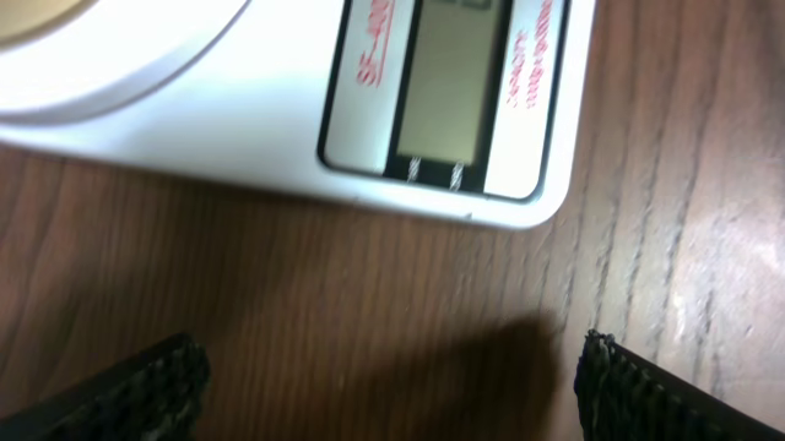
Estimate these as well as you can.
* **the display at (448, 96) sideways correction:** Right: 1.4 cm.
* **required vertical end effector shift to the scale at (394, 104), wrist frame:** Up: 5.5 cm.
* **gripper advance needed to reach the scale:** 3.1 cm.
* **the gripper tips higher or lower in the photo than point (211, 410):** Higher.
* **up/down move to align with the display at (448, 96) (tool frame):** Up: 5.7 cm.
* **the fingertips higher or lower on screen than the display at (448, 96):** Lower.
